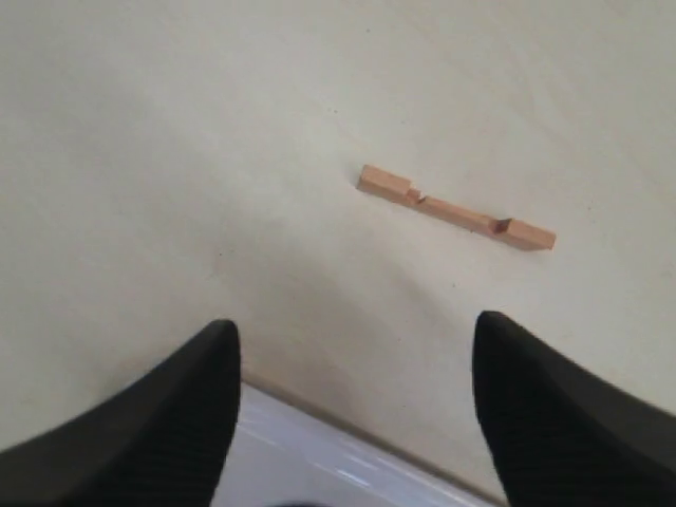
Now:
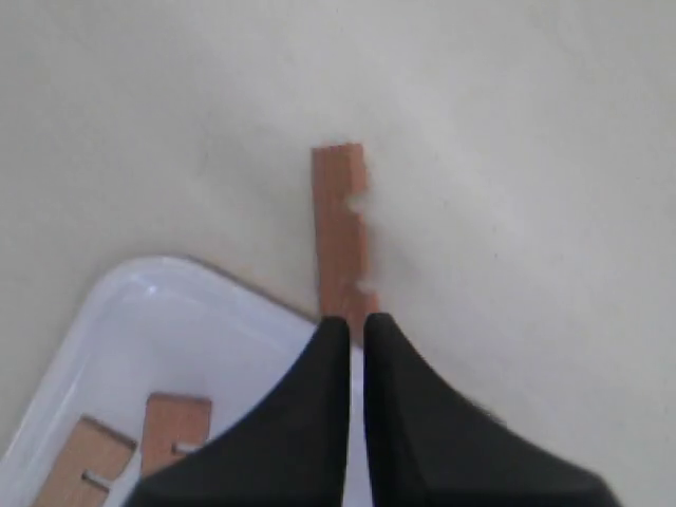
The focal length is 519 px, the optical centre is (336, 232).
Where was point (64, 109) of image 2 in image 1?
[90, 217]
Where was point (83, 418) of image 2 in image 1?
out of view
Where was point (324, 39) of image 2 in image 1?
[330, 134]
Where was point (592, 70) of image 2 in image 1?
[575, 143]
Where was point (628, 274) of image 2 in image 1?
[640, 328]
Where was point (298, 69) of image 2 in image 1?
[308, 162]
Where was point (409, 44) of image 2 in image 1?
[407, 133]
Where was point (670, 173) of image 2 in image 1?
[662, 230]
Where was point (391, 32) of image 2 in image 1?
[390, 123]
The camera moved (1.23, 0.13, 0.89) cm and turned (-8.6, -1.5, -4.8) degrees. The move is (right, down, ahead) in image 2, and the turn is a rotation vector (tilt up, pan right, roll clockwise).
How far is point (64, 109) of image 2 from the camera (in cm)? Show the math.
Match in image 1: (90, 217)
Lens distortion: small
Without the rotation = (90, 217) rotated by (8.6, 1.5, 4.8) degrees = (107, 119)
Parallax in x = 107 - 64 = 43 px
Pixels from centre = 107 - 336 = -229 px
Depth = (focal length * move right - pixels from centre * move ahead) / parallax = (519 * 1.23 - (-229) * 0.89) / 43 = (638.37 - (-203.81)) / 43 = 842.18 / 43 = 19.6 cm
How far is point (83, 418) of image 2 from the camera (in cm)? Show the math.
Match in image 1: out of view, so can't triangulate
Depth ≈ 21.2 cm
